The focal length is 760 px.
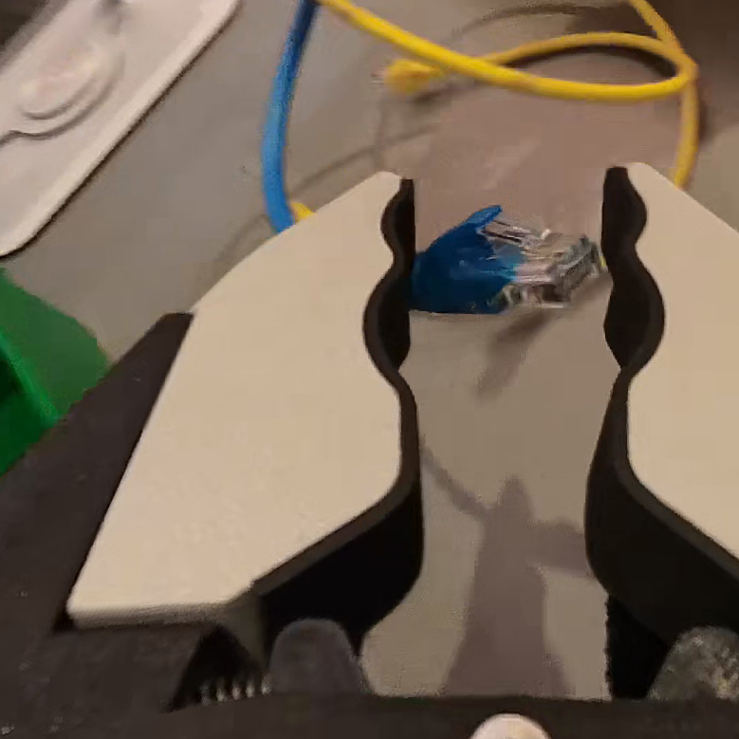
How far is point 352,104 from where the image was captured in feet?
1.304

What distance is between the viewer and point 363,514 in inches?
2.93

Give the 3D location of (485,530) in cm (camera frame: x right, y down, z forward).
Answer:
(4.5, 5.4, 28.3)

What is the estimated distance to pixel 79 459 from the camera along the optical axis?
0.084 m

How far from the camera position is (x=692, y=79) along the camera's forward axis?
29.0cm

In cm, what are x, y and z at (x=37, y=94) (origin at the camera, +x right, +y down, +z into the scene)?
(-20.7, -18.5, 52.3)

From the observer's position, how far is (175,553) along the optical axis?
0.074m

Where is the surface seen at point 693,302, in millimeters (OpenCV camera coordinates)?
(41, -9, 89)

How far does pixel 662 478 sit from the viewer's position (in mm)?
72

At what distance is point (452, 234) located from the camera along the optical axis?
126mm

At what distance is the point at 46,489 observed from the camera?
8.1 centimetres

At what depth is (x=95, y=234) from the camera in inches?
18.08
